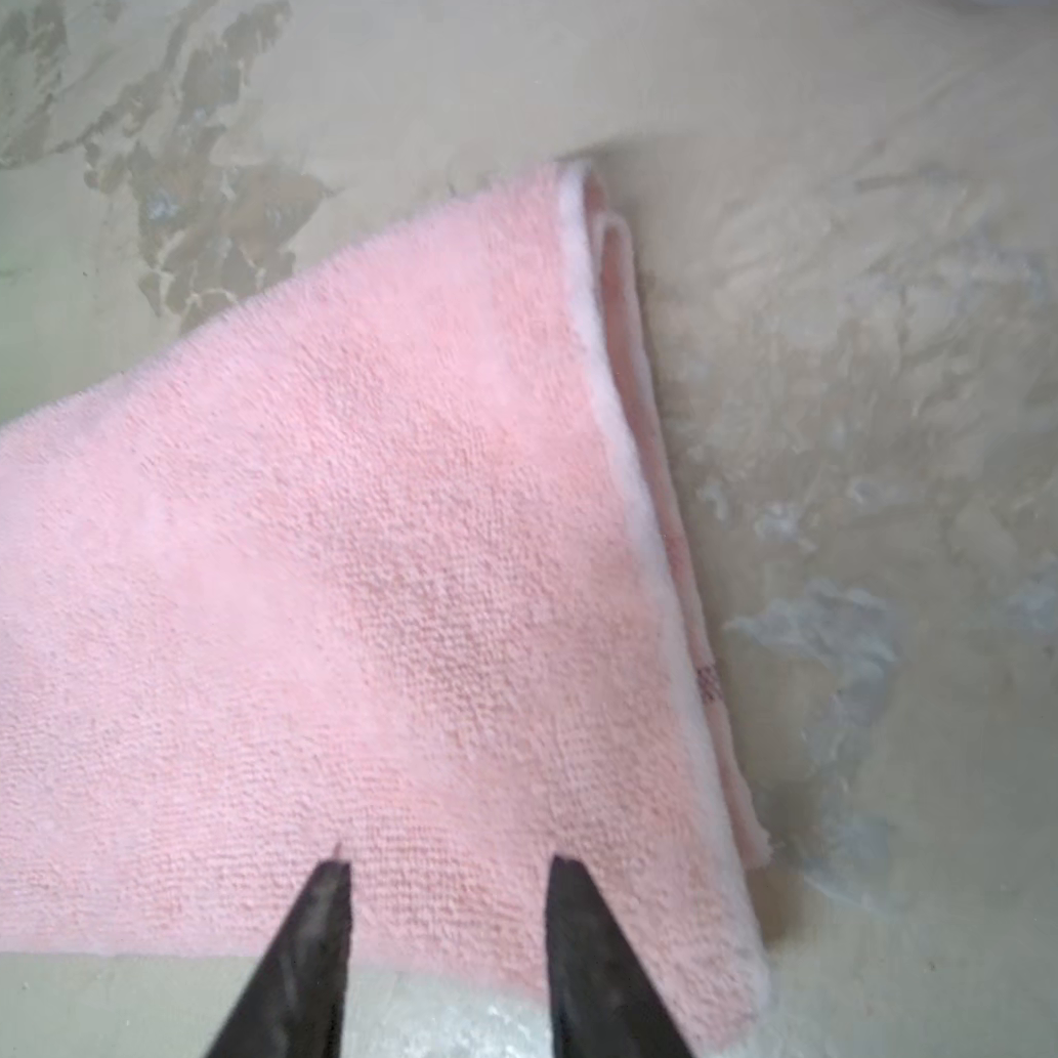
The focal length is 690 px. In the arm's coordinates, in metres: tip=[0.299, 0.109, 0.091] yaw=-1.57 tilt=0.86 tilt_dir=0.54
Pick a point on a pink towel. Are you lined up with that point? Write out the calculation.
Pink towel: pixel (286, 609)
Spot straight below the gripper: (589, 833)
Error right in the image ≈ -0.083 m
Error up in the image ≈ 0.048 m
Image right, in the arm's axes = (cos(yaw), sin(yaw)) = (cos(-1.57), sin(-1.57)) = (0.001, -1.000)
Image up, in the arm's axes = (-sin(yaw), cos(yaw)) = (1.000, 0.001)
Move = error right * image right + error up * image up = -0.083 * (0.001, -1.000) + 0.048 * (1.000, 0.001) = (0.048, 0.083) m
Target = tip + move = (0.299, 0.109) + (0.048, 0.083) = (0.347, 0.192) m
Distance to move = sqrt(0.048^2 + 0.083^2) = 0.096 m
Lined up (within 0.02 m)? 0.096 >= 0.02, so no
